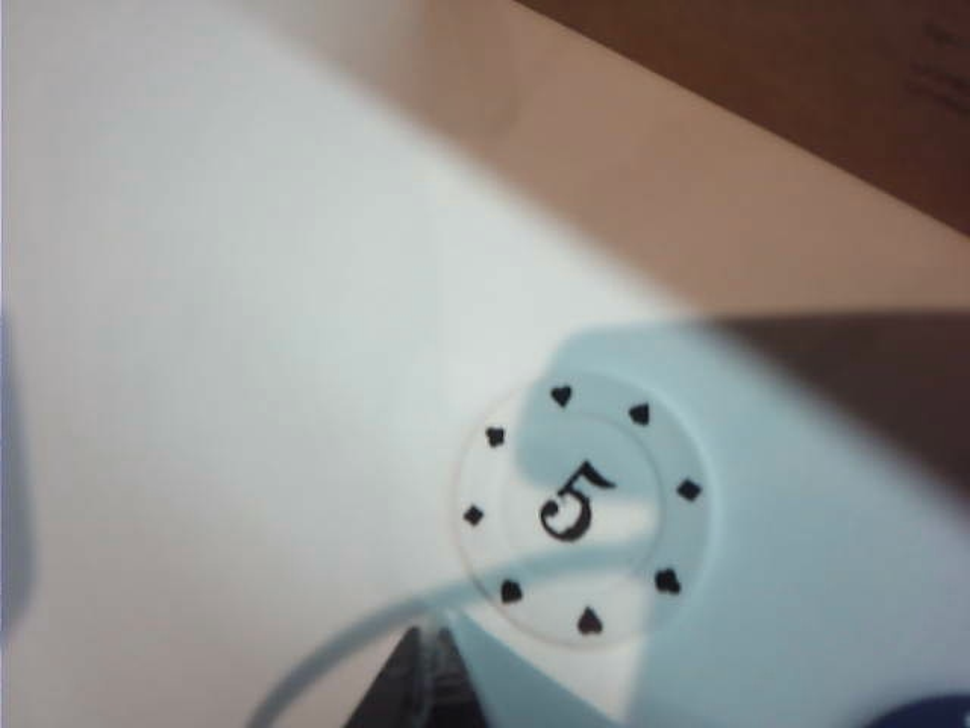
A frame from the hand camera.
### Find the left/right offset of the white chip located at column 584, row 510 relative to the tips of the gripper. Give it in cm. No need to be exact. Return JSON. Positive means right.
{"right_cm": 2}

### How far should the fingers shift up or down, in the wrist frame, to be in line with the white chip located at column 584, row 510 (cm)? No need to be exact. Return JSON. Positive means down.
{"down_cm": -1}

### camera to the white chip located at column 584, row 510 distance pls
Give it in cm. No need to be exact. Return JSON.
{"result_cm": 10}

